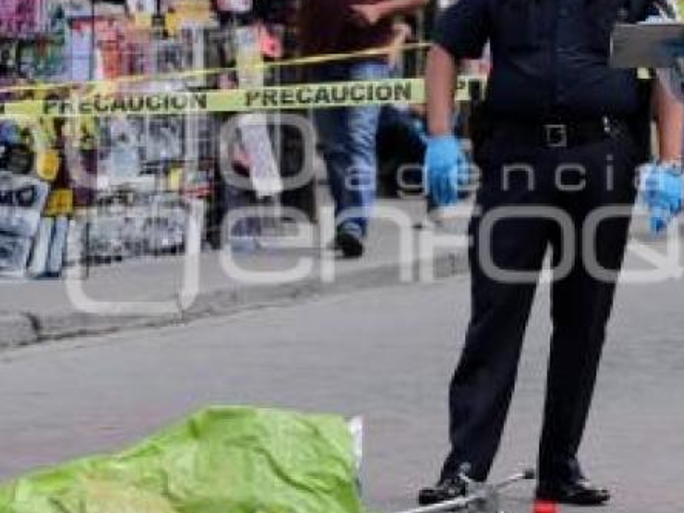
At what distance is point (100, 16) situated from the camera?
15.4 meters

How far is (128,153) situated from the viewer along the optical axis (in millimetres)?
15641

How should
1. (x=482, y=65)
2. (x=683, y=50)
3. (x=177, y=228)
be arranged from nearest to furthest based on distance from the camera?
(x=683, y=50) → (x=177, y=228) → (x=482, y=65)

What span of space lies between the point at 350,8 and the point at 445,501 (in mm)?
7493

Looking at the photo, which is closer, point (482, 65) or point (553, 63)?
point (553, 63)

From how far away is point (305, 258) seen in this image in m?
16.3

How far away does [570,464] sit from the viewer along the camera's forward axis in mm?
9513

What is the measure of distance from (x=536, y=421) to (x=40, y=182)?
14.5ft

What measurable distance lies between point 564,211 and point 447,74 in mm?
531

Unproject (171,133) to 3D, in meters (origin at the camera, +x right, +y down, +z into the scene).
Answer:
(-0.84, -0.61, 15.99)

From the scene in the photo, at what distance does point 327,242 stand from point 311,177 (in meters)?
0.82

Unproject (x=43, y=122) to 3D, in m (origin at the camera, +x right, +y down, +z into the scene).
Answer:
(-1.40, -0.63, 15.14)

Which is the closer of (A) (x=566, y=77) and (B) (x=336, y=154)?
(A) (x=566, y=77)

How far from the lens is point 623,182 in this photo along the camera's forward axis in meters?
9.36

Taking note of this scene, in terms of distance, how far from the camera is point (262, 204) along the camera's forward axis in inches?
668

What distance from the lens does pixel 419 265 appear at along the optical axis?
644 inches

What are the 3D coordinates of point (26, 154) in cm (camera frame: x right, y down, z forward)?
(-148, -48, 1517)

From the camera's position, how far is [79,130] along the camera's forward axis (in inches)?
602

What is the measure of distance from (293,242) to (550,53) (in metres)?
7.70

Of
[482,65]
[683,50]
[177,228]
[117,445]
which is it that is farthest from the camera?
[482,65]

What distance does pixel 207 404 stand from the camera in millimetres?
11895

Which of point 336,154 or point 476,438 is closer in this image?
point 476,438

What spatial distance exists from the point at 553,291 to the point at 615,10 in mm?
852
